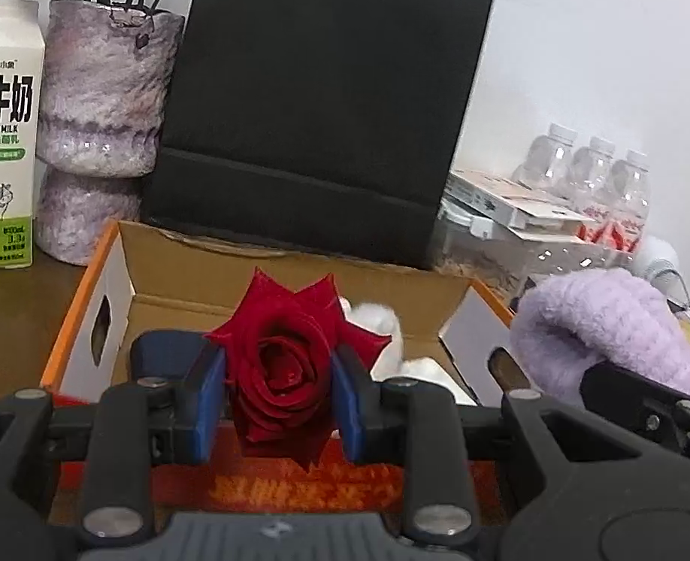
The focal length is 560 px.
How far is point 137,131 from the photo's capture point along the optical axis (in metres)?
0.445

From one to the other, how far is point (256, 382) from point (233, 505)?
0.168 metres

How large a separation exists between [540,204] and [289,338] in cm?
43.0

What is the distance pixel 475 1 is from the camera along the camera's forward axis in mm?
427

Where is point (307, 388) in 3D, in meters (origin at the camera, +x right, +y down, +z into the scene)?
(-0.009, 0.028, 0.146)

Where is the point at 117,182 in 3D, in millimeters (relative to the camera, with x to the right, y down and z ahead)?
(-201, -85, 463)

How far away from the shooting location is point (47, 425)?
85mm

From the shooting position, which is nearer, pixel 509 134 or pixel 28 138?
pixel 28 138

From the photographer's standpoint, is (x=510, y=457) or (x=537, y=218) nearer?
(x=510, y=457)

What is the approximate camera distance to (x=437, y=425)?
0.299 ft

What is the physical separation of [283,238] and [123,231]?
0.143 m

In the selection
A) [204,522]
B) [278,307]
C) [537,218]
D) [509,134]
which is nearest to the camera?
[204,522]

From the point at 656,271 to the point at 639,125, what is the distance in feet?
0.603

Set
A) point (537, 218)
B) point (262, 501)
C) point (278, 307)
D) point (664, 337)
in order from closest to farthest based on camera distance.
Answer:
point (278, 307), point (664, 337), point (262, 501), point (537, 218)

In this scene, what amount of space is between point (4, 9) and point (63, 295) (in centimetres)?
25.0

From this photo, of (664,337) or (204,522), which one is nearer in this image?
(204,522)

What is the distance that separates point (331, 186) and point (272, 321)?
1.128 ft

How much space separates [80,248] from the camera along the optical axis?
47.4cm

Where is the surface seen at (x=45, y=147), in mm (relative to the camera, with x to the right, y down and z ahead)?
(-254, -111, 420)

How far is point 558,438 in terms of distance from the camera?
95mm

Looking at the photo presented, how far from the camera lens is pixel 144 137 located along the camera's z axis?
452 mm

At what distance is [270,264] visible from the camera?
0.469m

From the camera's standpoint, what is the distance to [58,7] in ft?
1.257
